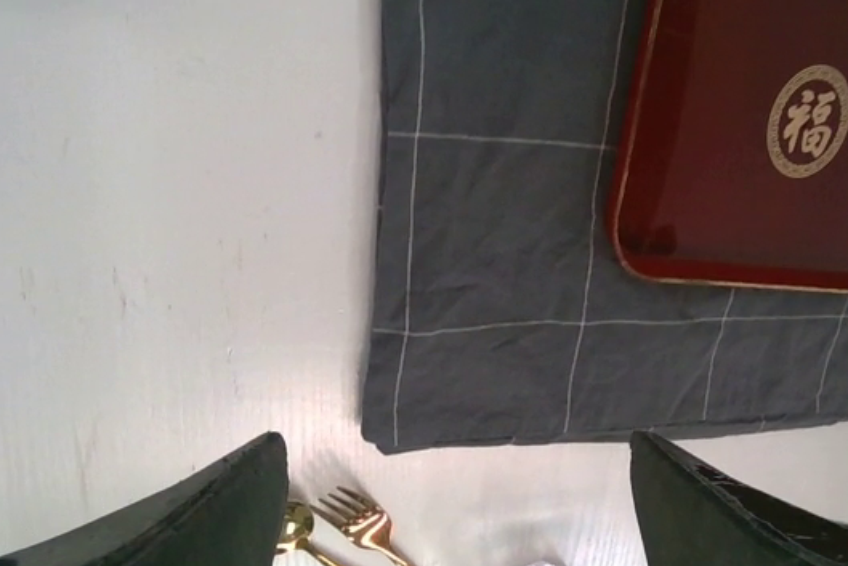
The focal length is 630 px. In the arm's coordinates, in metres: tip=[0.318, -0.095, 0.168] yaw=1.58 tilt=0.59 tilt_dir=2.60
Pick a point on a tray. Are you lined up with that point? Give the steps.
Tray: pixel (799, 148)
Where the gripper would land: (350, 291)
Offset right in the image ~ 0.244 m
Offset up in the image ~ 0.057 m
Image right, in the arm's axes = (cos(yaw), sin(yaw)) = (cos(1.58), sin(1.58)) = (-0.009, 1.000)
Image up, in the arm's axes = (-sin(yaw), cos(yaw)) = (-1.000, -0.009)
Move = offset right * image right + offset up * image up = 0.244 * (-0.009, 1.000) + 0.057 * (-1.000, -0.009) = (-0.059, 0.243) m
New position = tip + move = (0.318, -0.095) + (-0.059, 0.243) = (0.259, 0.148) m
Distance to move = sqrt((-0.059)**2 + 0.243**2) = 0.250 m
Lined up (within 0.02 m)? 0.250 >= 0.02, so no
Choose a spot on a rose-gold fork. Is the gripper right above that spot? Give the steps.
Rose-gold fork: pixel (353, 512)
Where the gripper would land: (350, 291)
Offset right in the image ~ -0.008 m
Offset up in the image ~ -0.120 m
Image right, in the arm's axes = (cos(yaw), sin(yaw)) = (cos(1.58), sin(1.58)) = (-0.009, 1.000)
Image up, in the arm's axes = (-sin(yaw), cos(yaw)) = (-1.000, -0.009)
Move = offset right * image right + offset up * image up = -0.008 * (-0.009, 1.000) + (-0.120) * (-1.000, -0.009) = (0.120, -0.007) m
New position = tip + move = (0.318, -0.095) + (0.120, -0.007) = (0.438, -0.102) m
Distance to move = sqrt(0.120**2 + (-0.007)**2) = 0.120 m
Lined up (within 0.02 m)? 0.120 >= 0.02, so no
